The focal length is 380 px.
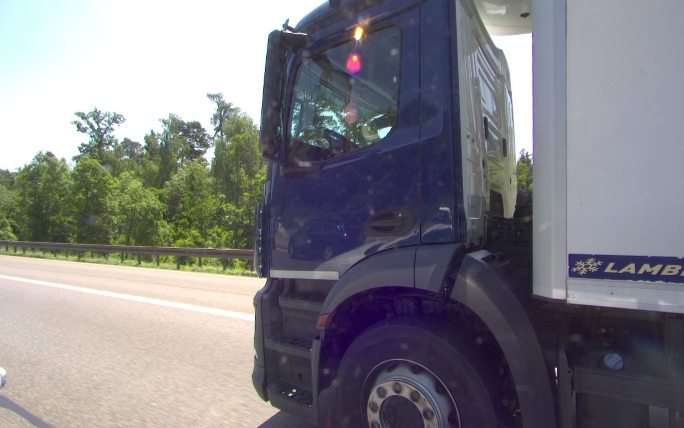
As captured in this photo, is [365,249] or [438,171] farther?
[365,249]

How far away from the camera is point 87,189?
39.1 m

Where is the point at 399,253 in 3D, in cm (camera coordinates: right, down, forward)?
(32, 21, 209)

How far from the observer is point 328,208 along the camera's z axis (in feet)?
7.80

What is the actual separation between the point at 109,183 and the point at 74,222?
16.6 meters

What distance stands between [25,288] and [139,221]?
23.5 m

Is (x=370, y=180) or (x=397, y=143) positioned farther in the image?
(x=397, y=143)

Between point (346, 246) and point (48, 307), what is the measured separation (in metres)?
7.53

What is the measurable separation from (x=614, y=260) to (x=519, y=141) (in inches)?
72.9

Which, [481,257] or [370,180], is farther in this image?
[370,180]

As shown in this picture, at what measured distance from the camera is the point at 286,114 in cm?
213

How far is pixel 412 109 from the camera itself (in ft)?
7.27

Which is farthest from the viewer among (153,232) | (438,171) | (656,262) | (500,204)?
(153,232)

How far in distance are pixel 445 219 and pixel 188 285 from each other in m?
9.26

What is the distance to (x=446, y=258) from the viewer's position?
185 cm

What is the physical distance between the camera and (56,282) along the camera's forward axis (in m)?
10.4

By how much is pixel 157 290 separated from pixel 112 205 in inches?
1516

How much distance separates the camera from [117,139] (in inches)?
2402

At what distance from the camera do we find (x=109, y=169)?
48017 mm

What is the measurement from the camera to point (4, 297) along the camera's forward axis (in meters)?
8.11

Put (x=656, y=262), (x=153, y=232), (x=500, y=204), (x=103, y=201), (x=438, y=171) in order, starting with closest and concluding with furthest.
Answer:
(x=656, y=262)
(x=438, y=171)
(x=500, y=204)
(x=153, y=232)
(x=103, y=201)

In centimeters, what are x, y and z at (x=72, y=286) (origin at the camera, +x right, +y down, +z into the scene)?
(-697, 180, 966)

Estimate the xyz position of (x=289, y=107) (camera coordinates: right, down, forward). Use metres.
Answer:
(-0.30, -0.58, 2.14)
